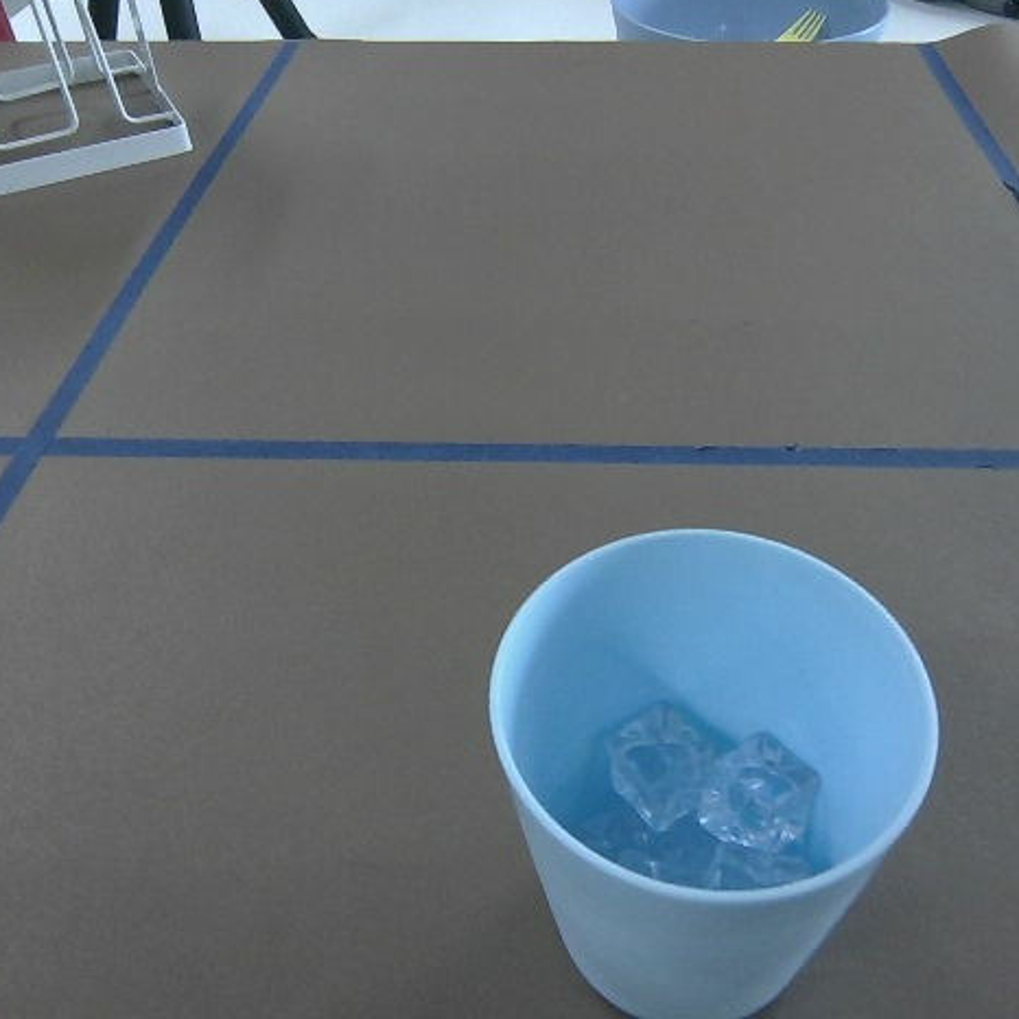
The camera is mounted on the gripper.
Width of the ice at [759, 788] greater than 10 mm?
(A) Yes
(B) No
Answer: A
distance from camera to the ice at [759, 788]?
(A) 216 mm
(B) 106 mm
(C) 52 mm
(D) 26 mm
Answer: A
